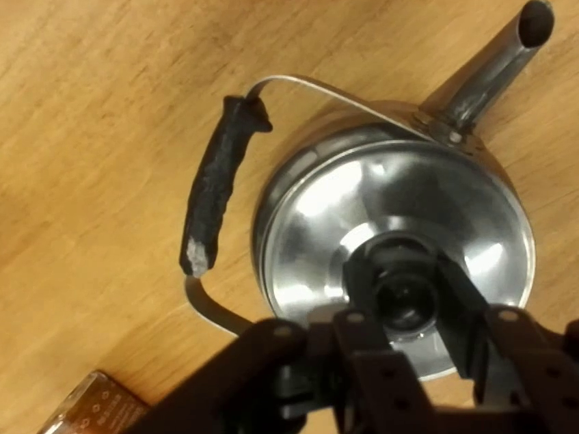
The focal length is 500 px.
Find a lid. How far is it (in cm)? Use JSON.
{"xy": [394, 186], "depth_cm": 16.6}
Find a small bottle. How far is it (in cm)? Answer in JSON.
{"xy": [100, 409], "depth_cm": 29.1}
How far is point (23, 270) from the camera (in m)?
0.290
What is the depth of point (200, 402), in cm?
9.4
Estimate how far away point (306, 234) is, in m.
0.174
